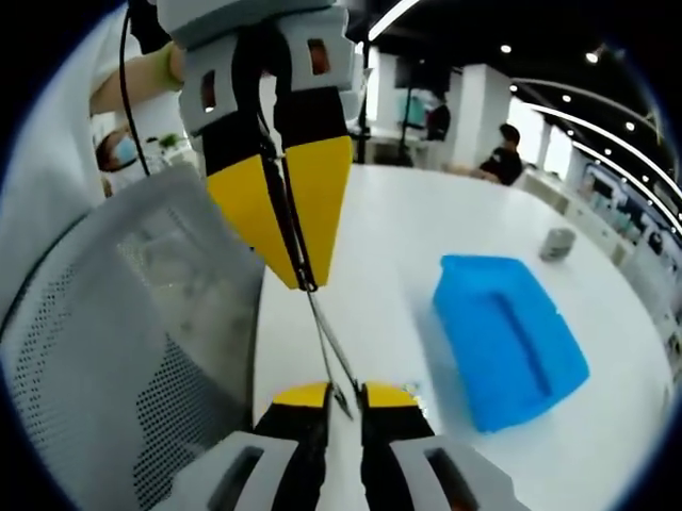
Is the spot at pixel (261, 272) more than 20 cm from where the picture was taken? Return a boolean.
true
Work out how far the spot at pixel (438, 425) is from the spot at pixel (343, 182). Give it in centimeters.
17.3 cm
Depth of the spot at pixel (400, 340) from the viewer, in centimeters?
19.4 cm
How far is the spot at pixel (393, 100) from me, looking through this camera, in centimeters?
314.4 cm
